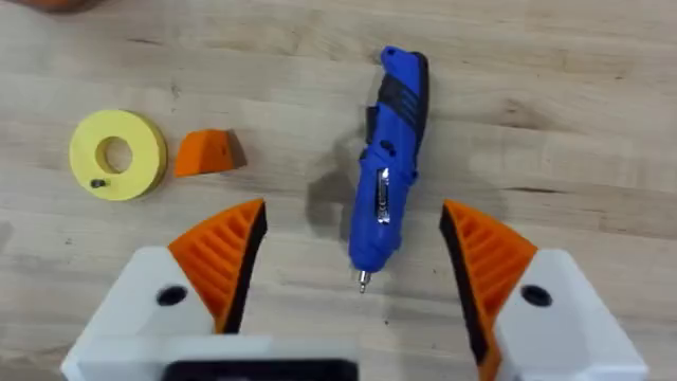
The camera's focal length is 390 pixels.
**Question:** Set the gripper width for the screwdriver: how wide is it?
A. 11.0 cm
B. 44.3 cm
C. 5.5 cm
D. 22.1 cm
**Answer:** C

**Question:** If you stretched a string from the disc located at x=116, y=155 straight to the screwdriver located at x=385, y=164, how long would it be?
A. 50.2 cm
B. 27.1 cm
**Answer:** B

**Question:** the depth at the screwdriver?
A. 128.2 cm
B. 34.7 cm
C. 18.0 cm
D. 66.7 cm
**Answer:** B

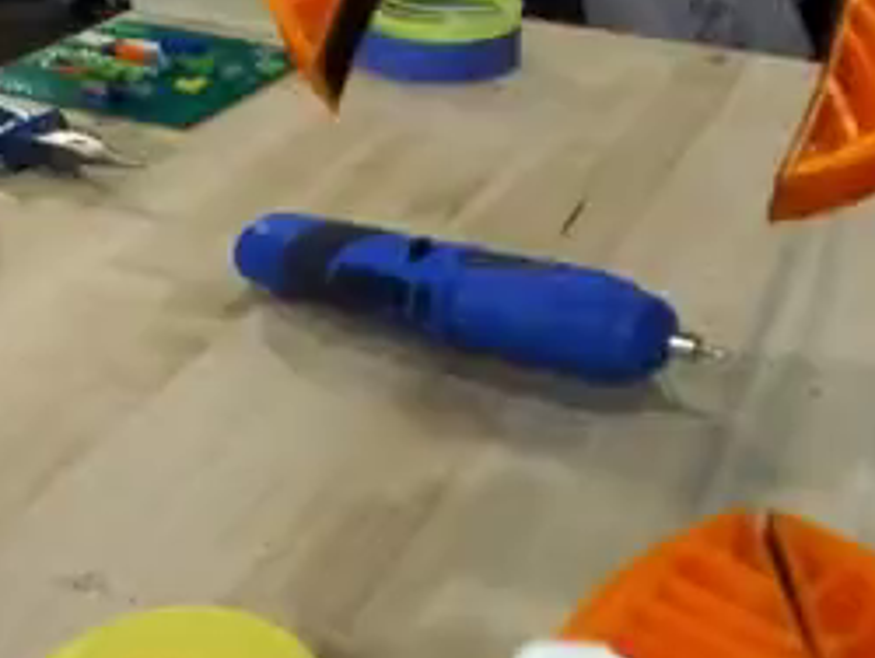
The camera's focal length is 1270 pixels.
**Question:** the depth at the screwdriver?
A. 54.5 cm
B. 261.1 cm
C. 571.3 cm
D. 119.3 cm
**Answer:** A

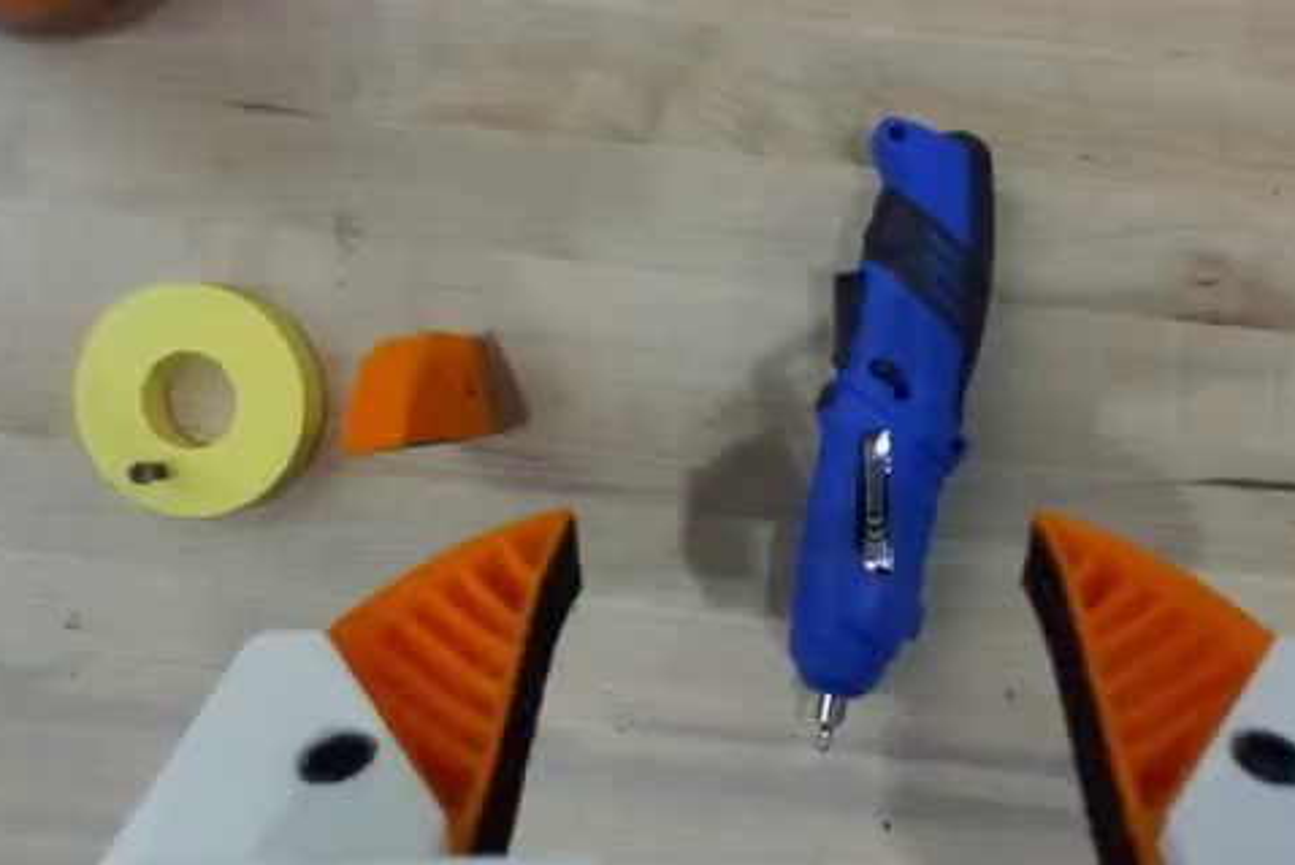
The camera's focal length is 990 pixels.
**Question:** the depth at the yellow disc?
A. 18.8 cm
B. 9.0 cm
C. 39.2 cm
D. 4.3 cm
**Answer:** C

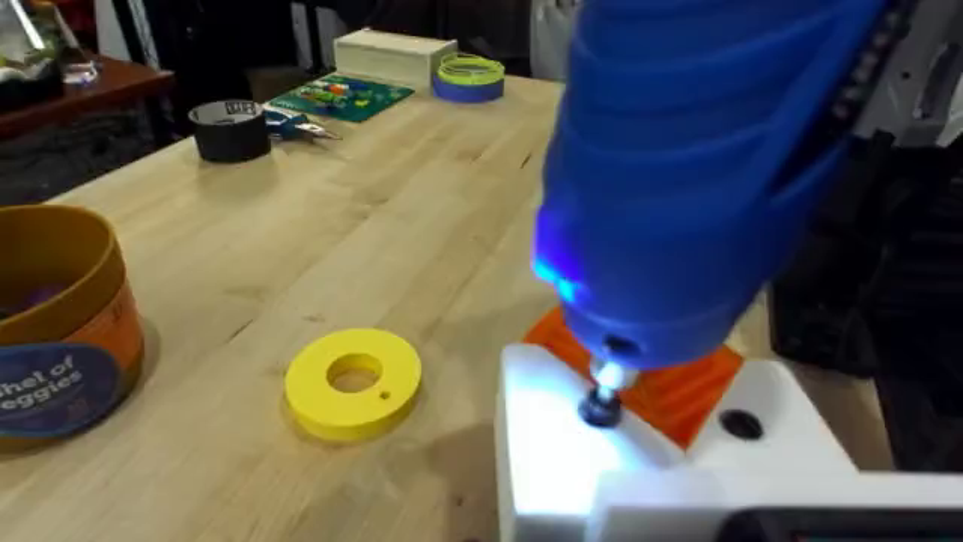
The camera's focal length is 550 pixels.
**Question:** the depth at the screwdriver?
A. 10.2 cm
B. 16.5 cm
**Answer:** A

